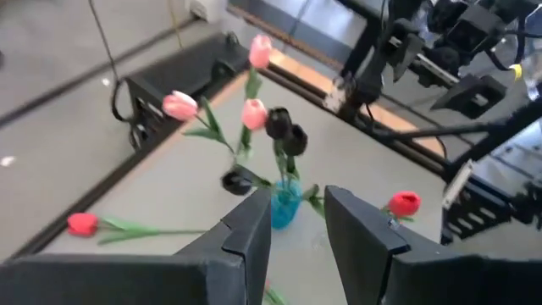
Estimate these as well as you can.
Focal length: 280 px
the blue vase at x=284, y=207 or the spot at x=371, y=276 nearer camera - the spot at x=371, y=276
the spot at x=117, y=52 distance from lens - 1.98 m
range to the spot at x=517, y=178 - 2.10 m
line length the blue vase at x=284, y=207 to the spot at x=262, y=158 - 0.21 m
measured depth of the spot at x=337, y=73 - 2.55 m
